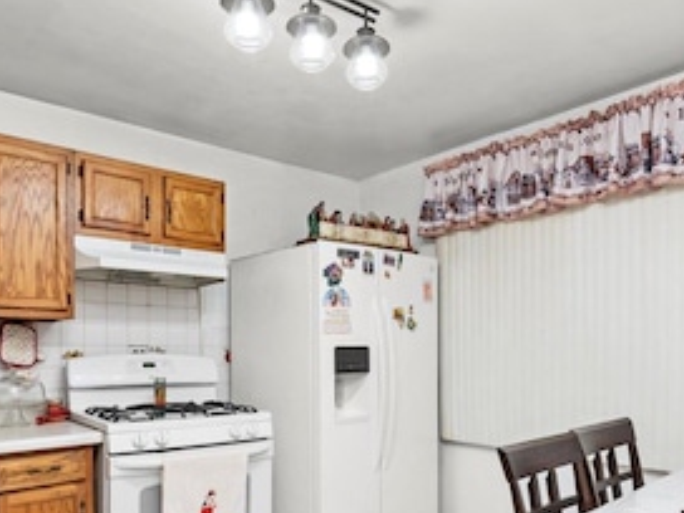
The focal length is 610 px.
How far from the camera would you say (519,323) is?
10.7 ft

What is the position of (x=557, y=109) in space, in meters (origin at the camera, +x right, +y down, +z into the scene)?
(1.10, -0.72, 3.29)

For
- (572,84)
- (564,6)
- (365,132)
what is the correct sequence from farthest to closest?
1. (365,132)
2. (572,84)
3. (564,6)

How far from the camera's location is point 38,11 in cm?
238

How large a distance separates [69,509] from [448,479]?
7.06 ft

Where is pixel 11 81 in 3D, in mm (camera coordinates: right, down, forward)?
(-1511, -763, 2964)

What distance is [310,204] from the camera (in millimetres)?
4275

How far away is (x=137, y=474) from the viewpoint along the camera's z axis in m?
2.44

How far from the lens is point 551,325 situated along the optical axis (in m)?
3.14

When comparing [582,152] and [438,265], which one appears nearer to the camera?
[582,152]

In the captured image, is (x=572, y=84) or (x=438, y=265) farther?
(x=438, y=265)

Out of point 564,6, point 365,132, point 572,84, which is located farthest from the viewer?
point 365,132

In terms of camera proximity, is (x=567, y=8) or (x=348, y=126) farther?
(x=348, y=126)

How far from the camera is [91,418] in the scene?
2640mm

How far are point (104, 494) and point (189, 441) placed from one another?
40 centimetres

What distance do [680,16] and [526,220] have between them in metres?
1.16

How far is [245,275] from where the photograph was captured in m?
3.50

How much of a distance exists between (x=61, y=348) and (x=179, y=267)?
748 millimetres

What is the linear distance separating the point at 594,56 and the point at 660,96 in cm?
35

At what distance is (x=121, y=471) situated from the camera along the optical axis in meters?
2.41

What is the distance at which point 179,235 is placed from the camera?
3143 millimetres

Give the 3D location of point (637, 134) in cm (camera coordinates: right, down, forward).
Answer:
(132, -51, 284)

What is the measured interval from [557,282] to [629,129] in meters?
0.78
